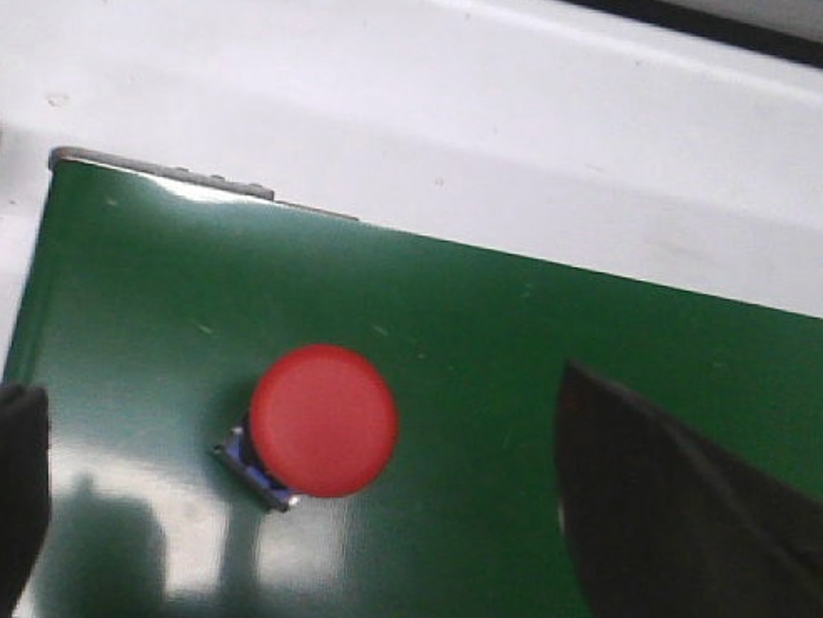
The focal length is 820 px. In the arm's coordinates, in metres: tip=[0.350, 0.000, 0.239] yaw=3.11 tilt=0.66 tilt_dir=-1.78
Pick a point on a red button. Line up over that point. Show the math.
Red button: pixel (323, 408)
Where the gripper would land: (217, 489)
Gap right in the image ~ 0.020 m
Gap up in the image ~ 0.020 m
Image right, in the arm's axes = (cos(yaw), sin(yaw)) = (cos(3.11), sin(3.11)) = (-1.000, 0.032)
Image up, in the arm's axes = (-sin(yaw), cos(yaw)) = (-0.032, -1.000)
Move = gap right * image right + gap up * image up = 0.020 * (-1.000, 0.032) + 0.020 * (-0.032, -1.000) = (-0.021, -0.019) m
Target = tip + move = (0.350, 0.000) + (-0.021, -0.019) = (0.329, -0.019) m
Length of the move = sqrt((-0.021)**2 + (-0.019)**2) = 0.028 m
Lined up before moving (within 0.02 m)? 0.028 >= 0.02, so no
